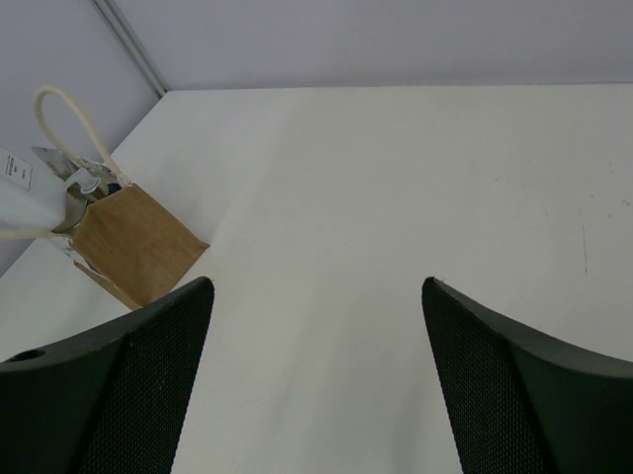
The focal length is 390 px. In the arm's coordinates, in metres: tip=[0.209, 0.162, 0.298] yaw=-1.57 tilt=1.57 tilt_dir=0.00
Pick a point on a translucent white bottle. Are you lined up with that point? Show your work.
Translucent white bottle: pixel (32, 192)
Where the gripper would land, going straight down: (411, 438)
Offset right in the image ≈ -0.345 m
Offset up in the image ≈ 0.218 m
Image right, in the arm's axes = (cos(yaw), sin(yaw)) = (cos(-1.57), sin(-1.57)) = (0.001, -1.000)
Image up, in the arm's axes = (-sin(yaw), cos(yaw)) = (1.000, 0.001)
Move = offset right × image right + offset up × image up = -0.345 × (0.001, -1.000) + 0.218 × (1.000, 0.001) = (0.218, 0.345) m
New position = tip + move = (0.209, 0.162) + (0.218, 0.345) = (0.427, 0.507) m
Length of the move = √(0.218² + 0.345²) = 0.408 m
Lined up (within 0.02 m)? 0.408 ≥ 0.02, so no
